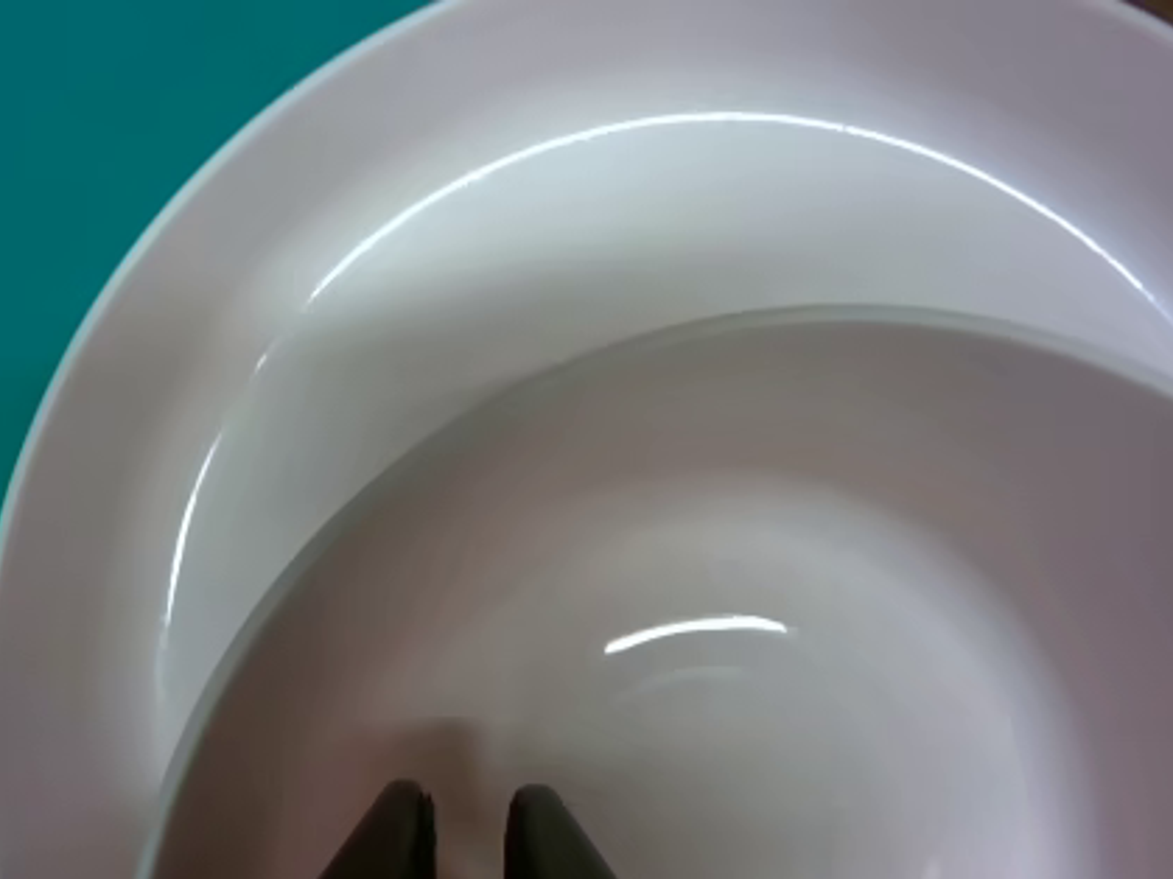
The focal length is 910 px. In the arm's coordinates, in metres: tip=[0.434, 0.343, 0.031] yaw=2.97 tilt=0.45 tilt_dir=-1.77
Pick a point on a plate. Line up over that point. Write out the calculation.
Plate: at (477, 211)
Going straight down, the gripper lands at: (462, 765)
Offset right in the image ≈ 0.002 m
Offset up in the image ≈ 0.072 m
Image right, in the arm's axes = (cos(yaw), sin(yaw)) = (cos(2.97), sin(2.97)) = (-0.985, 0.171)
Image up, in the arm's axes = (-sin(yaw), cos(yaw)) = (-0.171, -0.985)
Move = offset right × image right + offset up × image up = 0.002 × (-0.985, 0.171) + 0.072 × (-0.171, -0.985) = (-0.014, -0.071) m
Target = tip + move = (0.434, 0.343) + (-0.014, -0.071) = (0.420, 0.272) m
Length of the move = √((-0.014)² + (-0.071)²) = 0.072 m
Lined up already (within 0.02 m)? 0.072 ≥ 0.02, so no
